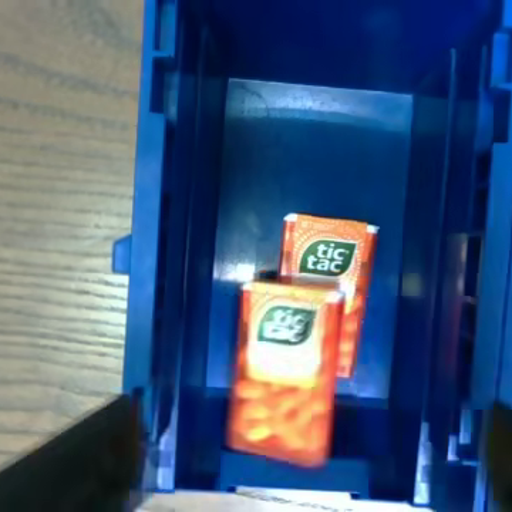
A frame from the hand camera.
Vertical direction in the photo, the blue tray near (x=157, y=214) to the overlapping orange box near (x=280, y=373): down.
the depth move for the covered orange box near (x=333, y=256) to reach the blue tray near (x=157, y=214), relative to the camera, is closer
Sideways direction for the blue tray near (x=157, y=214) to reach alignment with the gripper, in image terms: right.
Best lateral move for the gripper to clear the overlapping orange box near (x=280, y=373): right.
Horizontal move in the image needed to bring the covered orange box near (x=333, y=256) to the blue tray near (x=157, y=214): left.
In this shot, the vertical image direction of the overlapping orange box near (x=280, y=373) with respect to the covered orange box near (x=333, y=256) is down.
